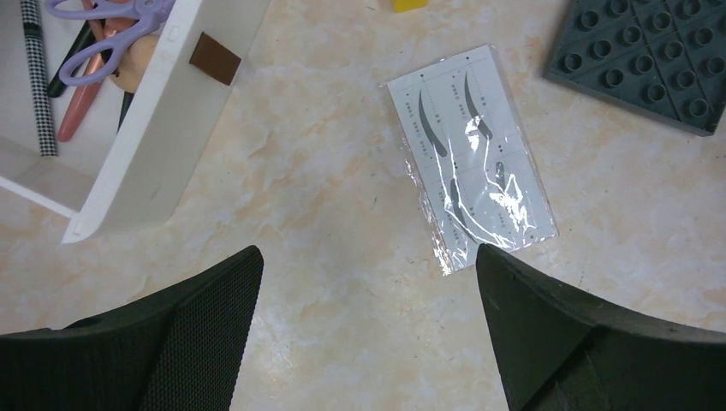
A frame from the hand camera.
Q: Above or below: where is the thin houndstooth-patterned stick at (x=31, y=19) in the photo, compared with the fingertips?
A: Above.
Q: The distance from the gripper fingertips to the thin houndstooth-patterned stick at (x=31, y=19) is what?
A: ~30.8 cm.
